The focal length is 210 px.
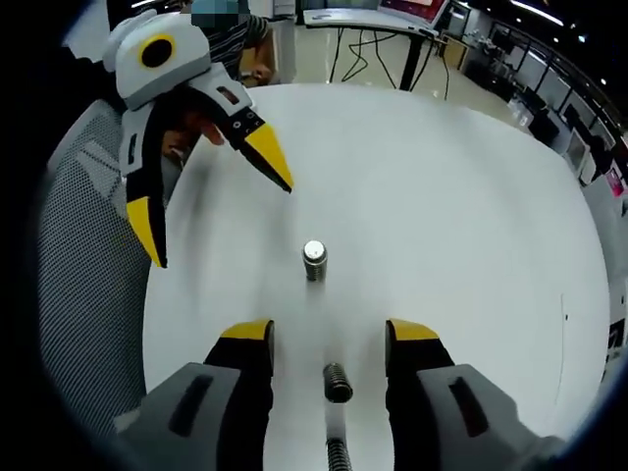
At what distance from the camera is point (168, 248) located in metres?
0.181

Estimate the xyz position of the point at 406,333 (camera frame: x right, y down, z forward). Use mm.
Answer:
(41, 50, 87)

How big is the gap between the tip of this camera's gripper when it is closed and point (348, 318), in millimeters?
37

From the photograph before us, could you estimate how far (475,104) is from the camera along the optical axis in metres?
1.813

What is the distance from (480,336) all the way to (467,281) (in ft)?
0.199

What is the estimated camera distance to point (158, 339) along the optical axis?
0.448 ft

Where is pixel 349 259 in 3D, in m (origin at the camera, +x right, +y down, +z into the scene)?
(0.024, 0.024, 0.180)

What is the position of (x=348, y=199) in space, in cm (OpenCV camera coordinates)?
(2.7, -3.3, 20.9)

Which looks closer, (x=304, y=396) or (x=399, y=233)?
(x=304, y=396)

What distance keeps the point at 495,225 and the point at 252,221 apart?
0.954ft

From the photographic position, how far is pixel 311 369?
5.40 inches

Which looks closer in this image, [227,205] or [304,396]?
[304,396]

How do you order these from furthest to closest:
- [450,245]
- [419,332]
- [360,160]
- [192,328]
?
1. [360,160]
2. [450,245]
3. [192,328]
4. [419,332]

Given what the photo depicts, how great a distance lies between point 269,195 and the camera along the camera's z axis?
0.211 metres

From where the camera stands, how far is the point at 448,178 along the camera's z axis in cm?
22.9

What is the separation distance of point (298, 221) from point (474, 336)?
211mm

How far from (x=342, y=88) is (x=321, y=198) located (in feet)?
0.885

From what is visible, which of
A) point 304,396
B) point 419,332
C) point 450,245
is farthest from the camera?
point 450,245

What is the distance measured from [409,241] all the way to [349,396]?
148 mm

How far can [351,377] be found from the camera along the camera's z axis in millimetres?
134

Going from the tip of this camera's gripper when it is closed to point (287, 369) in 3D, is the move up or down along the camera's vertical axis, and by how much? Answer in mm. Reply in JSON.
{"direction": "down", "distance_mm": 47}

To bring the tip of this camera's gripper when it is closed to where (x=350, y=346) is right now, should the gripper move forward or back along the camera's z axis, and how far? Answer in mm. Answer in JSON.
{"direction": "forward", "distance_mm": 21}

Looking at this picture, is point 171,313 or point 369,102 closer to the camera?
point 171,313

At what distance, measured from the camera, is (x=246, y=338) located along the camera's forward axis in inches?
3.32

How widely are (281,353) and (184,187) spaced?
22.2 cm

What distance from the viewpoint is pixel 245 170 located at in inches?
8.96

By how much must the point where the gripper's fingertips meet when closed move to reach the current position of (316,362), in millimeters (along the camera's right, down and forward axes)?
(-9, 41, 15)
